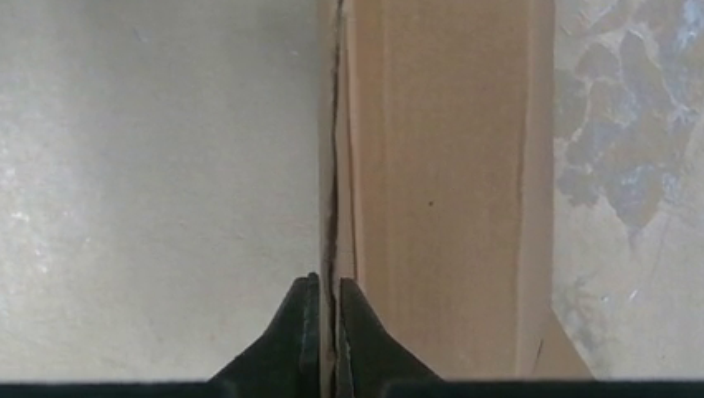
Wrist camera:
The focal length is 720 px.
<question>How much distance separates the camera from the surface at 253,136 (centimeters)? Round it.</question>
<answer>29 cm</answer>
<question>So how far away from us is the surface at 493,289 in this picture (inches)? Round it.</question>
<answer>9 in</answer>
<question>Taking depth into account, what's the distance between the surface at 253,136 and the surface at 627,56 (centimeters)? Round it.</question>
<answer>16 cm</answer>
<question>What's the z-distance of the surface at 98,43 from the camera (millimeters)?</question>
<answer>270 mm</answer>
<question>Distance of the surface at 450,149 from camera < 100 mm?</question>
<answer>no</answer>
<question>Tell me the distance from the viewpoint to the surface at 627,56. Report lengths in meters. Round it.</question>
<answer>0.29 m</answer>
